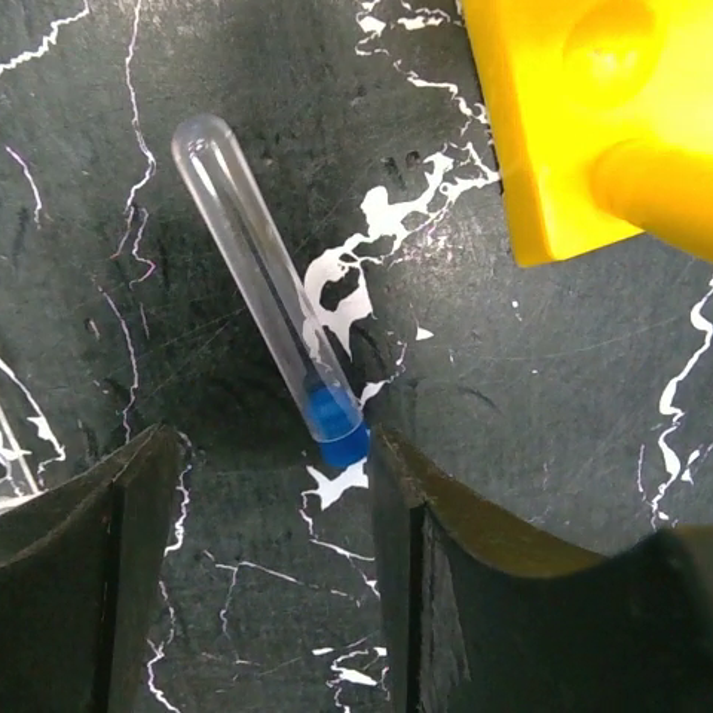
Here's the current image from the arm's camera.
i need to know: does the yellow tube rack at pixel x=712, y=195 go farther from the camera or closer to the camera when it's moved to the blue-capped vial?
farther

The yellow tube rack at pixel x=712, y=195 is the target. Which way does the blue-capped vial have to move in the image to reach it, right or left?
right

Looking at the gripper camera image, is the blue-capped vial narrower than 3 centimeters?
Yep

